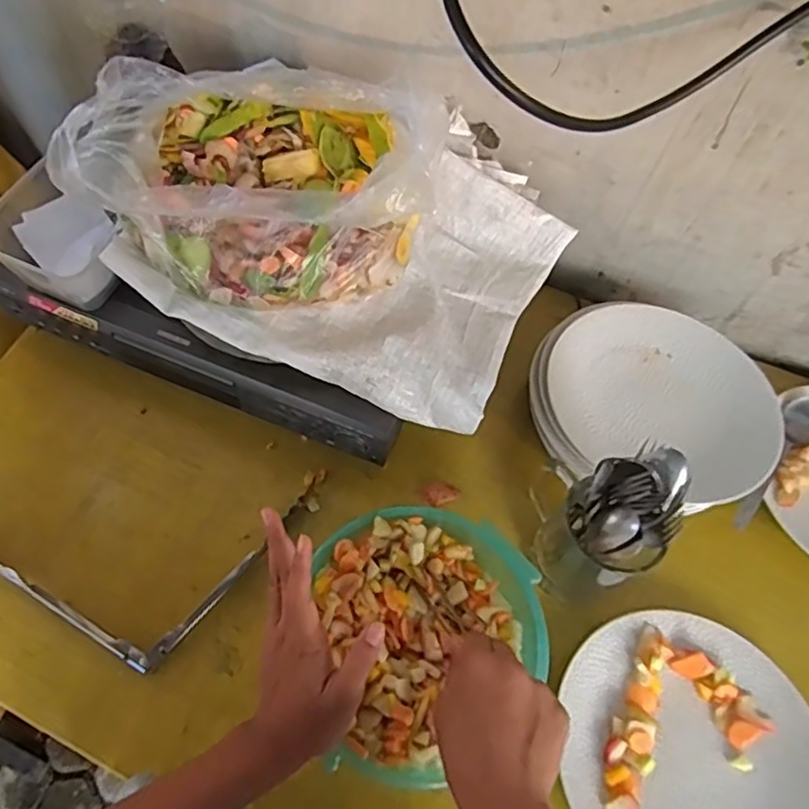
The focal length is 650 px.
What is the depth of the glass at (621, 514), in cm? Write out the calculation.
Edge pixels: (533, 552), (689, 482)
Actual span ≈ 13.4 cm
Apparent span = √((689 − 533)² + (552 − 482)²) = 171 px
Depth = focal length × actual span / apparent span = 650 × 13.4 / 171 = 50.9 cm
